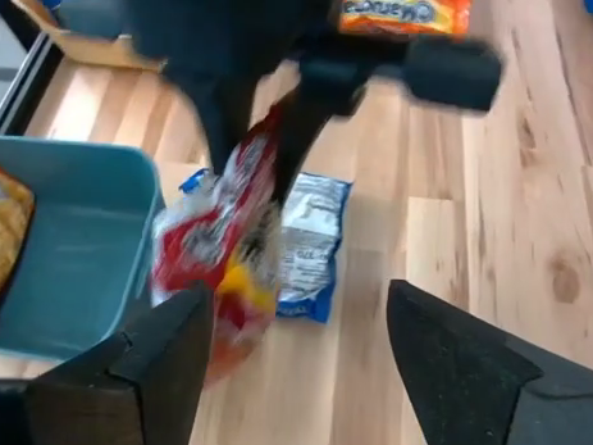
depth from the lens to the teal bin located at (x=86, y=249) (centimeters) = 33
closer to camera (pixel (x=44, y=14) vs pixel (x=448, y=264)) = pixel (x=448, y=264)
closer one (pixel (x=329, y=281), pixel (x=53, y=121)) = pixel (x=329, y=281)
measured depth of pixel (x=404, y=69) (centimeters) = 15
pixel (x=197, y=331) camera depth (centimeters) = 9
